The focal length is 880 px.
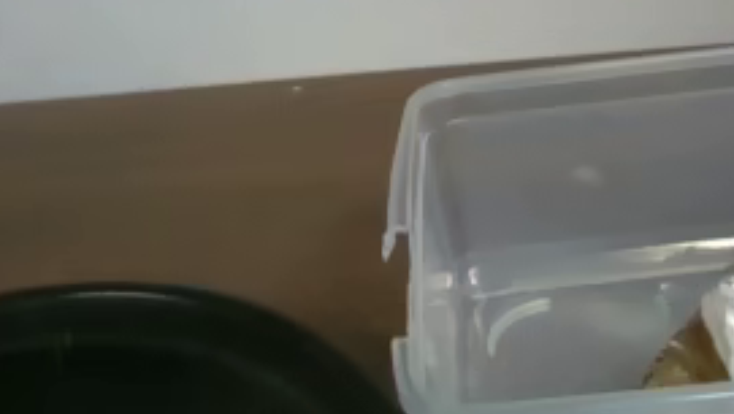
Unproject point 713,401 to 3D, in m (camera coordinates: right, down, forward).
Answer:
(0.075, 0.042, 0.186)

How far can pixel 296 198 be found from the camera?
0.501 metres

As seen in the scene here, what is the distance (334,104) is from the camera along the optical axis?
600mm

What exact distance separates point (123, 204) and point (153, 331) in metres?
0.151

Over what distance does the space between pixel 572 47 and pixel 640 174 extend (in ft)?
0.872

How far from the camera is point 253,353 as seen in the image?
1.209 ft

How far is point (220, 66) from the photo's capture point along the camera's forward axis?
2.136 feet

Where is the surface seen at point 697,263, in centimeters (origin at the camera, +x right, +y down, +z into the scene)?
(14.7, 2.5, 37.8)

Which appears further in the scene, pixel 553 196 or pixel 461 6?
pixel 461 6

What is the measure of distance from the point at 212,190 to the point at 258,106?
0.108 m

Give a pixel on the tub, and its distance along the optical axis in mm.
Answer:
(524, 261), 397 mm

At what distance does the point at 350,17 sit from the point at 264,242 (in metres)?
0.218

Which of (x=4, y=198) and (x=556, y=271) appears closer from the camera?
(x=556, y=271)

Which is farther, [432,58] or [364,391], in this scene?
[432,58]

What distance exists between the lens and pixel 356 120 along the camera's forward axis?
0.574 m

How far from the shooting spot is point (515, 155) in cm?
36.0

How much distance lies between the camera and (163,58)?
652 mm

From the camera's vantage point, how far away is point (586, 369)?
341 millimetres
